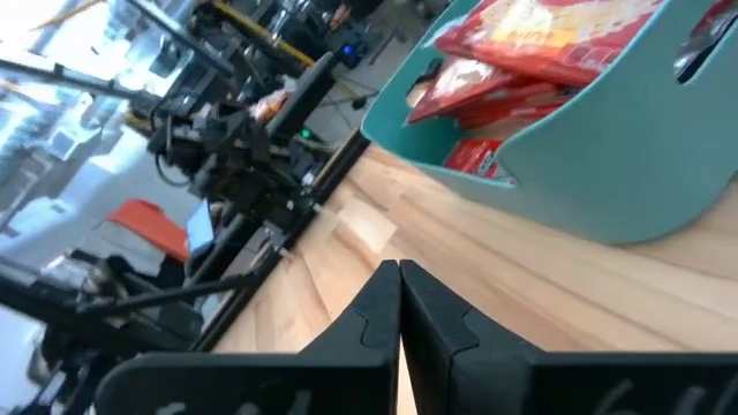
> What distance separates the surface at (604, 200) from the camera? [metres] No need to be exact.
About 0.19 metres.
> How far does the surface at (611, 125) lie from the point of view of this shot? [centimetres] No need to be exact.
I'd say 15 centimetres.
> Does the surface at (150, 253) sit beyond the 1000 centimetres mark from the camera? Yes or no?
no
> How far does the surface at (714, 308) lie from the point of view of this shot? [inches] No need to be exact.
Depth: 7 inches.
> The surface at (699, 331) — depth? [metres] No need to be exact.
0.17 metres or so.
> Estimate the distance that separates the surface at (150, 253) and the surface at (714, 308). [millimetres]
That's roughly 5210 millimetres.
